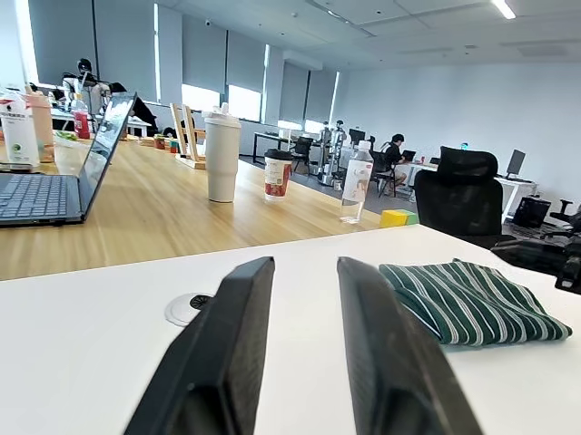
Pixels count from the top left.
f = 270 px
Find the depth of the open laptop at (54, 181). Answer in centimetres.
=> approximately 57.5 centimetres
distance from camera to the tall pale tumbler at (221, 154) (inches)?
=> approximately 24.6 inches
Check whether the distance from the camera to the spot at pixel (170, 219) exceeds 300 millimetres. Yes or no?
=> yes
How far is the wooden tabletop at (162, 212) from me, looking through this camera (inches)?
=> approximately 21.0 inches
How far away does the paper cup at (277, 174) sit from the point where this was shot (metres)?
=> approximately 0.748 metres
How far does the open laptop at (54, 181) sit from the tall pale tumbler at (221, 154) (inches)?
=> approximately 13.6 inches
